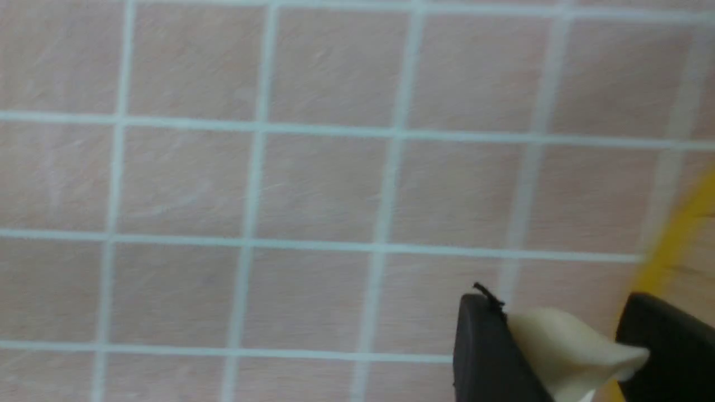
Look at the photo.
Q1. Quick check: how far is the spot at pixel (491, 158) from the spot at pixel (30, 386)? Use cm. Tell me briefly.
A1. Best guess: 18 cm.

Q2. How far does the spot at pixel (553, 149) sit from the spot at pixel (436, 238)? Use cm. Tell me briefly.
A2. It's about 5 cm.

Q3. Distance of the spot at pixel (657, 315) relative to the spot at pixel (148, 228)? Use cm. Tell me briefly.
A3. It comes to 15 cm.

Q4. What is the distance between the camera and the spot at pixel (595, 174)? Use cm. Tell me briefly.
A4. Looks like 16 cm.

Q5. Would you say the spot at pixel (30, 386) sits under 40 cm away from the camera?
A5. Yes.

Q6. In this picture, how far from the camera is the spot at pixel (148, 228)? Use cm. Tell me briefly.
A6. Roughly 17 cm.

